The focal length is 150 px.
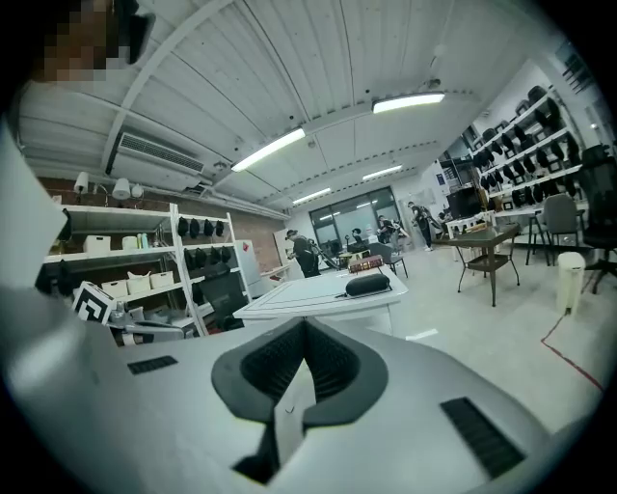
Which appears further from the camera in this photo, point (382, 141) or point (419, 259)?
point (419, 259)

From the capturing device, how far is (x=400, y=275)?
8.693ft

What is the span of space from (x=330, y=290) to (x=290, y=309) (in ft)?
0.70

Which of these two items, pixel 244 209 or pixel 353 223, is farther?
pixel 353 223

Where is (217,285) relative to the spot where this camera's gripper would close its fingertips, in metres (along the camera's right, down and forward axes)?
(-1.092, 0.440, 1.461)

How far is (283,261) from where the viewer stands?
486.6 centimetres

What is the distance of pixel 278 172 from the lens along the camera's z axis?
3.18 m

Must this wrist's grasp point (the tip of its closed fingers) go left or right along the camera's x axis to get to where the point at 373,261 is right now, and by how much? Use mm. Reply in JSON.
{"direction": "right", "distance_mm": 405}

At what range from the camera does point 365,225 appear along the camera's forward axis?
443.0 centimetres

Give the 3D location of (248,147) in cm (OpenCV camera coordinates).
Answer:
(-101.2, -164.2, 209.6)

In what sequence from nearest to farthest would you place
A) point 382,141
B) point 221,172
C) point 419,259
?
point 221,172
point 382,141
point 419,259

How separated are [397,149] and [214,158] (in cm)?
432.8

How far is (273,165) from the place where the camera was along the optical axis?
2.88 m

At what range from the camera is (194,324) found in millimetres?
1415

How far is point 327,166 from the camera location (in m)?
3.52

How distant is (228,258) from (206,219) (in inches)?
26.68

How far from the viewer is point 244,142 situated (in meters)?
1.96

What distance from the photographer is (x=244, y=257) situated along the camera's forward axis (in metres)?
2.56

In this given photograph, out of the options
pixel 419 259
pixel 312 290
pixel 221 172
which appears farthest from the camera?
pixel 419 259

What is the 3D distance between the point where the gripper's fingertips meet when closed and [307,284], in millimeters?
871

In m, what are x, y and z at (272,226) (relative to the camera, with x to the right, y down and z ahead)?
(-1.295, -0.655, 5.147)

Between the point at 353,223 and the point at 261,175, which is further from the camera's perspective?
the point at 353,223

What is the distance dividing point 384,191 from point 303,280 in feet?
14.98

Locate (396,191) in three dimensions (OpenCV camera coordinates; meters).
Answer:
(2.980, -1.784, 4.326)

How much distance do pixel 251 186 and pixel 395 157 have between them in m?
3.96

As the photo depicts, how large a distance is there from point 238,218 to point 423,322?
421.3 centimetres

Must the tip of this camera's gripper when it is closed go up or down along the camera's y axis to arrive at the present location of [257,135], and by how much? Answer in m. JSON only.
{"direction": "up", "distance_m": 1.769}
